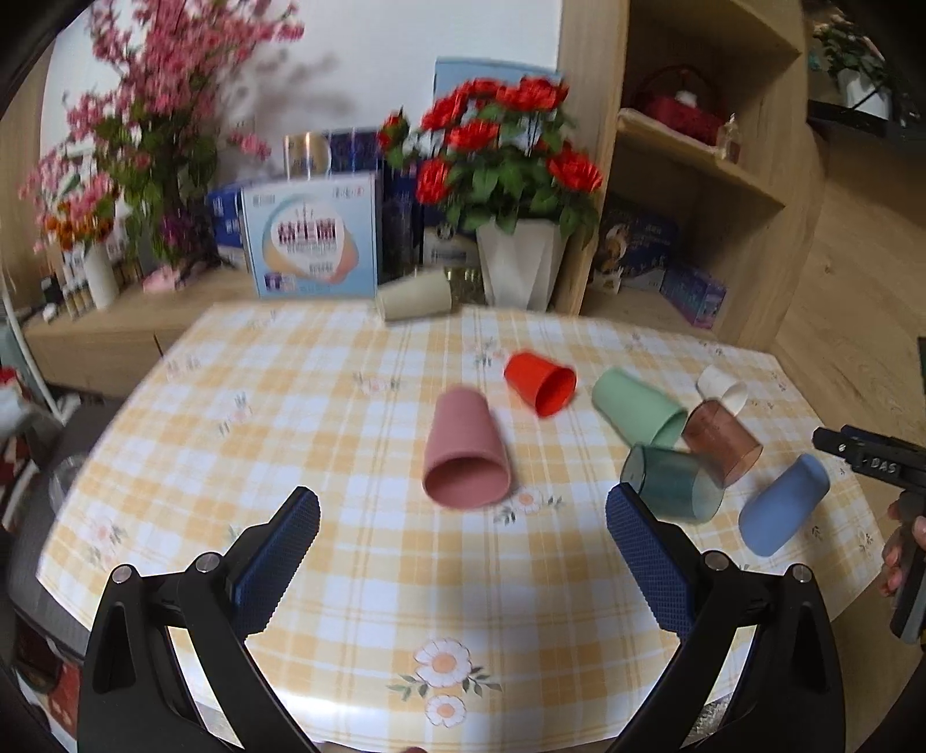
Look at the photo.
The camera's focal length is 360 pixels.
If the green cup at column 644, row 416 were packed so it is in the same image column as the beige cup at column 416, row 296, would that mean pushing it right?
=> no
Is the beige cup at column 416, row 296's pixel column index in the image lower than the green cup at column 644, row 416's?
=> yes
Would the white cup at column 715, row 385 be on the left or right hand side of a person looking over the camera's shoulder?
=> right
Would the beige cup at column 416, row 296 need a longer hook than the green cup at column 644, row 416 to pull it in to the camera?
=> yes
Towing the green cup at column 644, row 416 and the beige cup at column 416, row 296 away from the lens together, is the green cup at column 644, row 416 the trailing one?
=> yes
